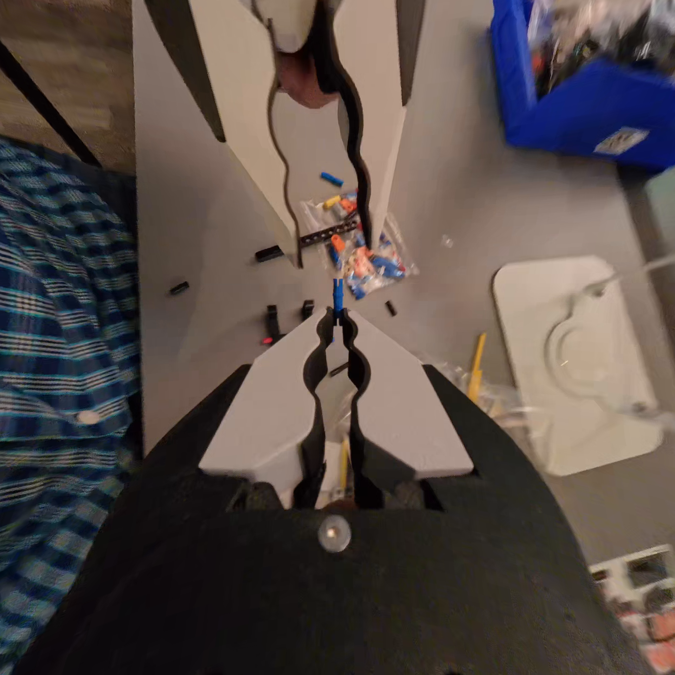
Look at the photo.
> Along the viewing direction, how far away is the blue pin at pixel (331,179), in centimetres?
29.1
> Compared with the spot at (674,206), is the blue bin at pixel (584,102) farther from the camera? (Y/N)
N
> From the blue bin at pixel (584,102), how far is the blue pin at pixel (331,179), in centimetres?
26.7
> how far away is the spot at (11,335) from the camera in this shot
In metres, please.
0.136
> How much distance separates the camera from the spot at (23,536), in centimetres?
16.5
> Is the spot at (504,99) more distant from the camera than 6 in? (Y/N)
Y
